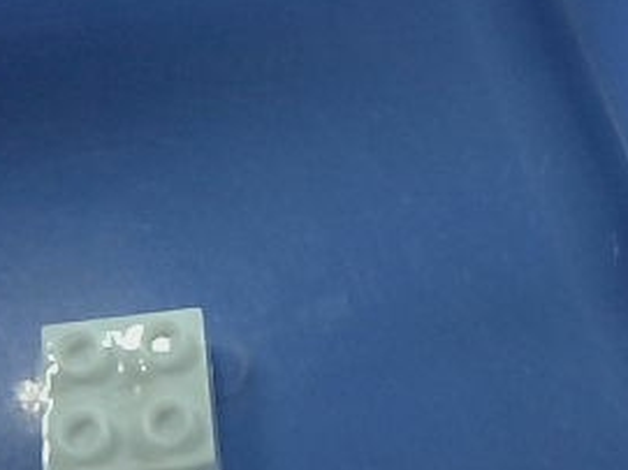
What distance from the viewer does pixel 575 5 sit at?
10.91 inches

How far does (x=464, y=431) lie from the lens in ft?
0.750

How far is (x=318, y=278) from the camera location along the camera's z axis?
0.800 ft

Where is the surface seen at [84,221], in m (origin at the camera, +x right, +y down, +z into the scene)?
(-0.053, -0.003, 0.249)

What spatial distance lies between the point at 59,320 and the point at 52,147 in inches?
1.77

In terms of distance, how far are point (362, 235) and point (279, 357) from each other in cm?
3.5

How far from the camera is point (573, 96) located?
0.878ft

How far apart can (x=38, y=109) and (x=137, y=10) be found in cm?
3.8

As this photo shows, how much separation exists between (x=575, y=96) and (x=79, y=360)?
0.451 feet

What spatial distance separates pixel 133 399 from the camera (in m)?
0.209

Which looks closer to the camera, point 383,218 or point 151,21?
point 383,218

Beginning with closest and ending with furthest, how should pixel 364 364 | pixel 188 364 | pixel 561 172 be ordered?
pixel 188 364
pixel 364 364
pixel 561 172

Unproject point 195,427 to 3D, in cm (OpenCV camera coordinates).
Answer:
(-2.2, 3.7, 20.7)

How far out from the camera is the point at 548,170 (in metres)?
0.258

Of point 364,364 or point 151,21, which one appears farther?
point 151,21

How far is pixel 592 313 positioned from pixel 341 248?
2.30 inches

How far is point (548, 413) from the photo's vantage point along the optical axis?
23.1cm

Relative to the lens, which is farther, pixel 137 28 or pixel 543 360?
pixel 137 28

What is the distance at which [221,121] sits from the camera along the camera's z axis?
0.262 m

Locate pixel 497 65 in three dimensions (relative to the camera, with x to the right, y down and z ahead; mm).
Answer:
(46, -43, 271)

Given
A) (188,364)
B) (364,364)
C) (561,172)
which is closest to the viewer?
(188,364)

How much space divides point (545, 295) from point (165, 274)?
0.086 metres

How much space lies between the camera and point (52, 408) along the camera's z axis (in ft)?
0.684
